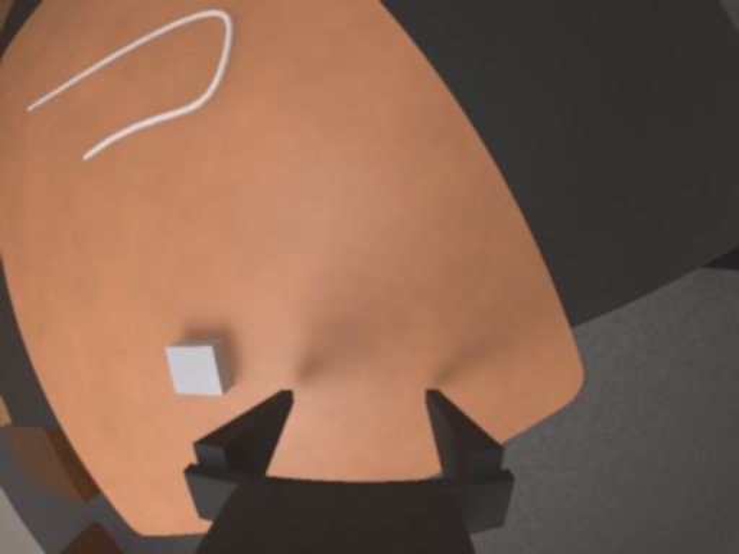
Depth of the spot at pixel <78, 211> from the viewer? 167 mm.
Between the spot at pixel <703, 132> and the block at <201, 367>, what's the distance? 378 mm.
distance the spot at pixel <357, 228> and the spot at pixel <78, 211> 209 mm.
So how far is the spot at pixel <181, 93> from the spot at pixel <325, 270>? 147 mm.
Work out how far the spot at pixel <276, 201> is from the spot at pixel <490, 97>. 126 mm.
